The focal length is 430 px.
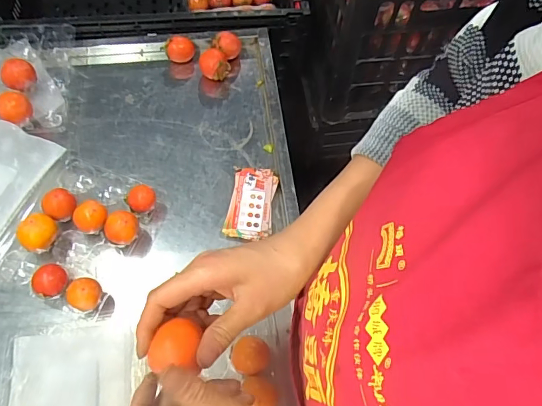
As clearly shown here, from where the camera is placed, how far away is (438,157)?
0.775 feet

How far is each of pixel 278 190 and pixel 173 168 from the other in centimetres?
15.8

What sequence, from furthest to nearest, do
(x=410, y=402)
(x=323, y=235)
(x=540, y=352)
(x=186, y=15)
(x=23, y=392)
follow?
1. (x=186, y=15)
2. (x=23, y=392)
3. (x=323, y=235)
4. (x=410, y=402)
5. (x=540, y=352)

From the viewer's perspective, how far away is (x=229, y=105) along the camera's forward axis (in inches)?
27.24

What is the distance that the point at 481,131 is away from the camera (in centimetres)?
21.4

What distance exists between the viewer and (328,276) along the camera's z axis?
317 millimetres

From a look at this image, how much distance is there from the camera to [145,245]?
0.58m

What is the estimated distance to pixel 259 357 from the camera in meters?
0.47

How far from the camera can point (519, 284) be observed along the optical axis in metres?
0.16

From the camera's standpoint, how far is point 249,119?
67.9 centimetres

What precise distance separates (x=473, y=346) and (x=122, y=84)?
0.66m

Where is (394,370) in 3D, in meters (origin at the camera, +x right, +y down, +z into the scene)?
(0.060, 0.082, 0.213)

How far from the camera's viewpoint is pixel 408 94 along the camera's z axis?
0.38 metres

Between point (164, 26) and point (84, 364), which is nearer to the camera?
point (84, 364)

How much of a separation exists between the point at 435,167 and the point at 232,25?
592 mm

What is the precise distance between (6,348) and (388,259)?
0.48m

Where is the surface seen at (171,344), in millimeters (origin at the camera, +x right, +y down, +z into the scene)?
(-75, 105, 317)

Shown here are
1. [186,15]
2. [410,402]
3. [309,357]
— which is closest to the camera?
[410,402]

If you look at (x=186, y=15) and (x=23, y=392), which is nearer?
(x=23, y=392)

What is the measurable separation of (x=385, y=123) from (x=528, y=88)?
18.7 cm

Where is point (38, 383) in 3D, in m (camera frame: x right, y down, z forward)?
(-0.270, 0.210, 0.487)

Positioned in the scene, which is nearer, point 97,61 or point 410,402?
point 410,402

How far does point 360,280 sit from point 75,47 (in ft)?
2.15
